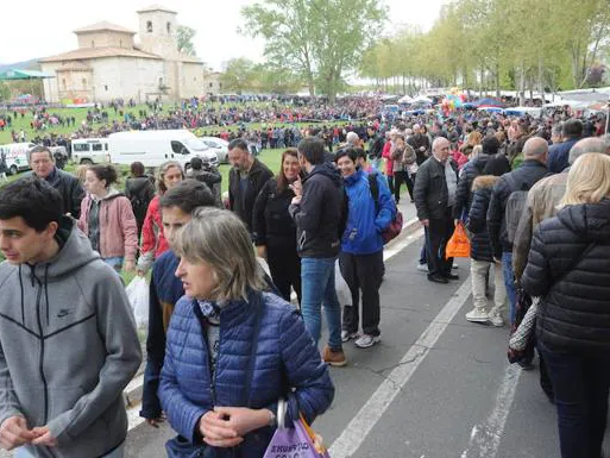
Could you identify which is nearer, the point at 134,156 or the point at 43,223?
the point at 43,223

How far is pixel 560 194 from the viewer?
3716 mm

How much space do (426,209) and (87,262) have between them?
16.6 feet

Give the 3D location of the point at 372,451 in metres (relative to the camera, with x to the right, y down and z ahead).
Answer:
(0.43, 1.41, 3.45)

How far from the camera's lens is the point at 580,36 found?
26.9m

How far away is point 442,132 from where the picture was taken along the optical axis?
18.4 m

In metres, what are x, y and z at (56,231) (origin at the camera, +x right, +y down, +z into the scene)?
(-1.01, 0.01, 2.26)

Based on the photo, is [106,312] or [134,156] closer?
[106,312]

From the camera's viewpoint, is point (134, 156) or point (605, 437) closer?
point (605, 437)

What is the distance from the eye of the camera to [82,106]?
235ft

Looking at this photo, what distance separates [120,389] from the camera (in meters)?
2.27

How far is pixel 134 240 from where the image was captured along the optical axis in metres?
5.21

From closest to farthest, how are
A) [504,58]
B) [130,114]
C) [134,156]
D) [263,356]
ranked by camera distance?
[263,356], [134,156], [504,58], [130,114]

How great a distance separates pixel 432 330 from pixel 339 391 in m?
1.61

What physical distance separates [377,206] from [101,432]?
353 centimetres

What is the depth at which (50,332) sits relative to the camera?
7.13 ft

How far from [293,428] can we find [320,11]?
7071cm

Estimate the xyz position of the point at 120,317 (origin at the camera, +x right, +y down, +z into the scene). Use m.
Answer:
(-0.75, 0.36, 2.27)

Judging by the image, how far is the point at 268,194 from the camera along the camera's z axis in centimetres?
490

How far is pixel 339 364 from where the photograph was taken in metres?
4.73

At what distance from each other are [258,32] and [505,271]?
6871 centimetres

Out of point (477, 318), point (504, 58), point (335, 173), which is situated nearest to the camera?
point (335, 173)

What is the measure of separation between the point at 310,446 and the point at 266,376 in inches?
10.8
